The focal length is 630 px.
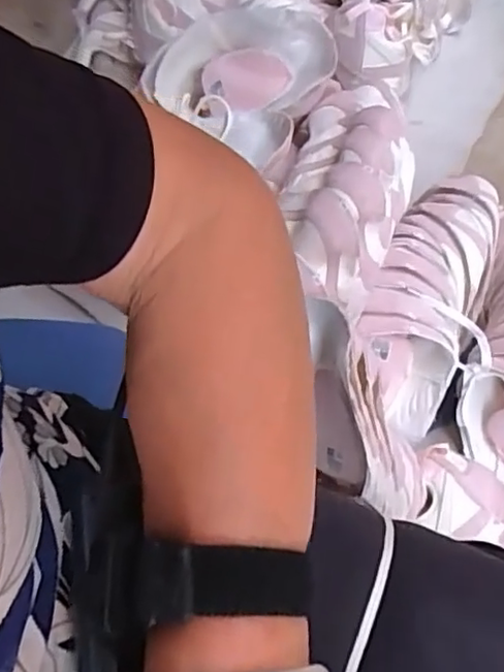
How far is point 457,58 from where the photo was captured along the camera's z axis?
3.494ft

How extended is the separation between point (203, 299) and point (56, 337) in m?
0.401

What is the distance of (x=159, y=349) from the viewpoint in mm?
223

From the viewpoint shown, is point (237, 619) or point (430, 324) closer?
point (237, 619)

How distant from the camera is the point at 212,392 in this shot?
21.2cm

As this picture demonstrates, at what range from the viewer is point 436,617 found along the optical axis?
12.48 inches

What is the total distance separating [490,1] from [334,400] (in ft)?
3.051

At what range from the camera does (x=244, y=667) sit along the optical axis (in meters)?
0.195

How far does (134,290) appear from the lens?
0.767 ft

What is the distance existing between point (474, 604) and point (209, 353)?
8.29 inches

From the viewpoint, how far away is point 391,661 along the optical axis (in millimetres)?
310

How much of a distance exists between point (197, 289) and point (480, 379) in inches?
22.89

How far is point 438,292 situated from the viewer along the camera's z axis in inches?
28.05

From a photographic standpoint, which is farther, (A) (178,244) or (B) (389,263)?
(B) (389,263)

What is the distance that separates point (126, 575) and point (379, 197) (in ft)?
1.529

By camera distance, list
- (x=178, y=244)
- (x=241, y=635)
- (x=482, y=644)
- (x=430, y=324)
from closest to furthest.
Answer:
(x=241, y=635)
(x=178, y=244)
(x=482, y=644)
(x=430, y=324)

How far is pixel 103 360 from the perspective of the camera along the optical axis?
1.978 ft

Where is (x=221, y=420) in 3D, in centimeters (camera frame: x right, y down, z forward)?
(-1.0, 2.7, 21.1)

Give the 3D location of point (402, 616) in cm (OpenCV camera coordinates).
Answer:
(7.4, 13.7, 31.6)

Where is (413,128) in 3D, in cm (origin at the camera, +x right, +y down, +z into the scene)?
(27.3, -35.1, 104.3)

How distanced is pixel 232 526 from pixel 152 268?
0.092 metres

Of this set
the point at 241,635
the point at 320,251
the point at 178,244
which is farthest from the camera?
the point at 320,251

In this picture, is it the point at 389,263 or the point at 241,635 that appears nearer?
the point at 241,635
